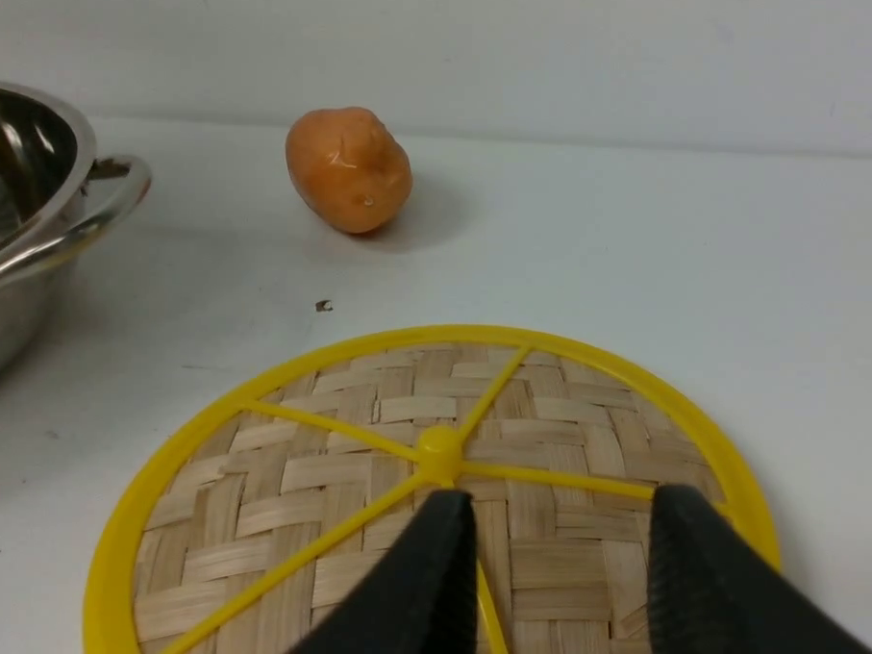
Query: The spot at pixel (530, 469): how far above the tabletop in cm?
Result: Around 3 centimeters.
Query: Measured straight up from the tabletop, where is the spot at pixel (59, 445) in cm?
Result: Around 0 centimeters.
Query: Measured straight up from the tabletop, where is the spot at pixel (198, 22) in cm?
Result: Around 7 centimeters.
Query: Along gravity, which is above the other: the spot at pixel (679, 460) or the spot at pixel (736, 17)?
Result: The spot at pixel (736, 17).
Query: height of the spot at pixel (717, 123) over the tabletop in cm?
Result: Around 2 centimeters.
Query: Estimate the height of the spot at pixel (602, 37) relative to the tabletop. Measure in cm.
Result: Around 7 centimeters.
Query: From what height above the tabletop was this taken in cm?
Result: Around 24 centimeters.
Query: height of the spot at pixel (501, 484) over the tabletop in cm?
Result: Around 3 centimeters.
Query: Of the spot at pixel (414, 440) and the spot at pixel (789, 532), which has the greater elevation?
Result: The spot at pixel (414, 440).
